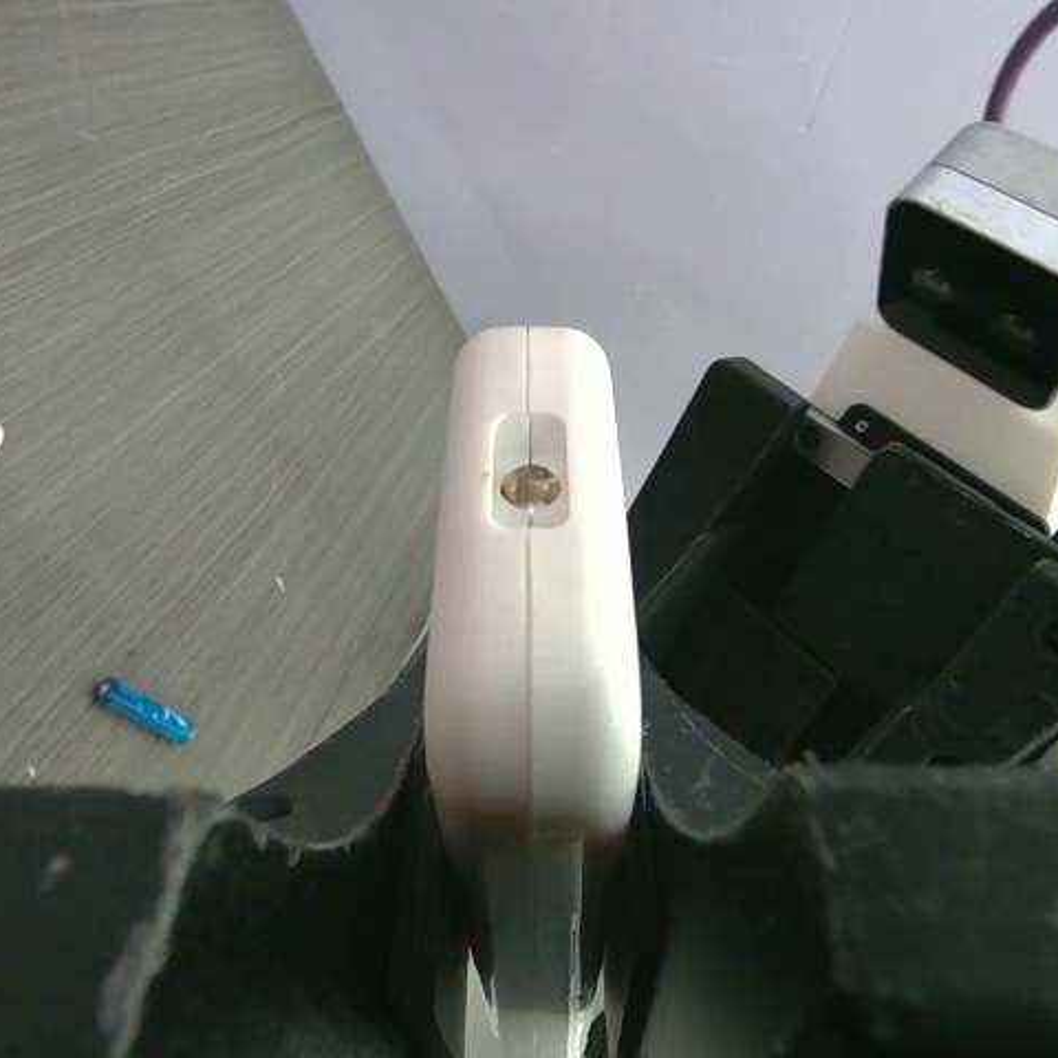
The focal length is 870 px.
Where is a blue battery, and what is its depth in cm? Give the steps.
Location: (117, 695)
Opposite edges: (97, 686), (190, 735)
Apparent size = √((190 - 97)² + (735 - 686)²) = 105 px
Actual size ≈ 4.3 cm
Depth = focal length × actual size / apparent size = 870 × 4.3 / 105 = 35.6 cm
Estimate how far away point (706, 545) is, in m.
0.19
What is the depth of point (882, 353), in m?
0.19
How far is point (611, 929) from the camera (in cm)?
8.0
